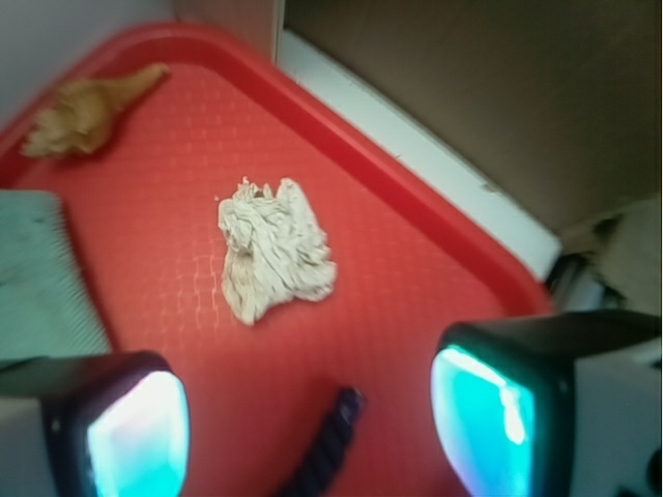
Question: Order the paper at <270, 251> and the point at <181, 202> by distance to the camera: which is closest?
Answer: The paper at <270, 251>.

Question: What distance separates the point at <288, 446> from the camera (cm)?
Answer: 15.7 centimetres.

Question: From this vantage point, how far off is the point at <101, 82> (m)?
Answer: 0.158 metres.

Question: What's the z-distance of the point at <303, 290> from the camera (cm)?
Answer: 15.3 centimetres.

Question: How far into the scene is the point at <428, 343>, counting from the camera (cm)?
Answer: 17.6 centimetres.

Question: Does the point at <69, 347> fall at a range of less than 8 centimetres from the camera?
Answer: No.

